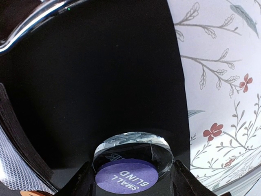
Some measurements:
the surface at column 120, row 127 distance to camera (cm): 8
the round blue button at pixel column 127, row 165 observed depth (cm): 8
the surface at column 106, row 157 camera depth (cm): 8
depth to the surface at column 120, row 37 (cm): 6
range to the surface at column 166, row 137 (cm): 9
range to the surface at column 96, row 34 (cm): 6
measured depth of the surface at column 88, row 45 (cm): 6
